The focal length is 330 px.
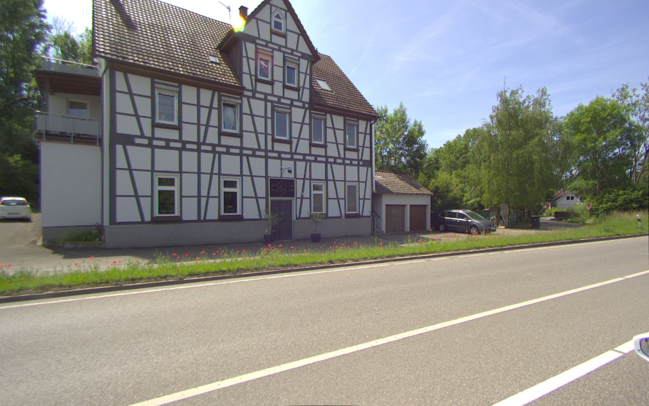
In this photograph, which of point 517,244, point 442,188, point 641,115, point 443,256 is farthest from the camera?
point 641,115

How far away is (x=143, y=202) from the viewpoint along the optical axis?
51.2 ft

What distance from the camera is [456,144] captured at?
66894mm

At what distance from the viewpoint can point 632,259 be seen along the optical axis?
30.9 ft

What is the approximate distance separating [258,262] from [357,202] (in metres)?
16.4

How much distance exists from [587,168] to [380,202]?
37038 millimetres

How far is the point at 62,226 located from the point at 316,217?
12.1 metres

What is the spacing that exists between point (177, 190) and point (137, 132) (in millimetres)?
3103

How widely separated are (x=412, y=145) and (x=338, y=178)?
1491 centimetres

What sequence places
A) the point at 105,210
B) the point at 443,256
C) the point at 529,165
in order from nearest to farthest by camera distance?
the point at 443,256 → the point at 105,210 → the point at 529,165

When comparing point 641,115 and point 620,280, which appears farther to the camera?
point 641,115

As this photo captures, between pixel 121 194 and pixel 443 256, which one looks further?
pixel 121 194

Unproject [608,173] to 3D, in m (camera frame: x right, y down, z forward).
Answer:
(36.65, -3.96, 43.33)

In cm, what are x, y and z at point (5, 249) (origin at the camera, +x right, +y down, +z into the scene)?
(-1226, 162, 1268)

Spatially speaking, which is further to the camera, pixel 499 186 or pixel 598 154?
pixel 598 154

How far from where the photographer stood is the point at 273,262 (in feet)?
24.6

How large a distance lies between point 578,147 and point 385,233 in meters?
33.2

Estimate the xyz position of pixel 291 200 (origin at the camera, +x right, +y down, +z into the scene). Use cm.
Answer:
(-218, -31, 2036)

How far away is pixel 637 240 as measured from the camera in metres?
14.8

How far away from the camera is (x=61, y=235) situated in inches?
570

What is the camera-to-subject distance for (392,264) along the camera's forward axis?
818cm

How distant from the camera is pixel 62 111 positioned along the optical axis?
15.0m

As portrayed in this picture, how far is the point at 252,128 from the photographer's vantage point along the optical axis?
18904mm
